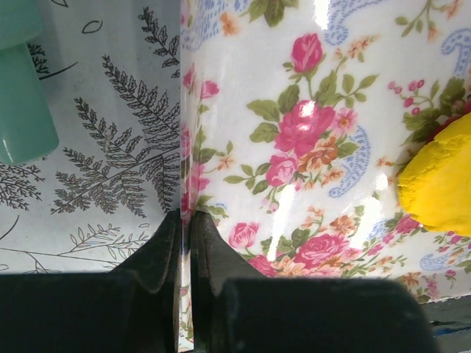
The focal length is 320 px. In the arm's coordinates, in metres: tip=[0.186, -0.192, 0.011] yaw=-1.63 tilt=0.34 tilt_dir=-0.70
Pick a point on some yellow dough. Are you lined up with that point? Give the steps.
Yellow dough: at (452, 178)
Going straight down, the gripper lands at: (189, 216)
Error right in the picture: about 0.121 m
Error up in the picture: about 0.018 m
Picture right, in the arm's axes = (cos(yaw), sin(yaw)) = (cos(-1.63), sin(-1.63)) = (-0.059, -0.998)
Picture up, in the arm's axes = (-sin(yaw), cos(yaw)) = (0.998, -0.059)
Move = error right * picture right + error up * picture up = 0.121 * (-0.059, -0.998) + 0.018 * (0.998, -0.059) = (0.011, -0.122) m
Goal = tip + move = (0.186, -0.192) + (0.011, -0.122) = (0.197, -0.314) m
Length of the move = sqrt(0.011^2 + (-0.122)^2) = 0.122 m
Lined up (within 0.02 m)? 0.122 >= 0.02, so no
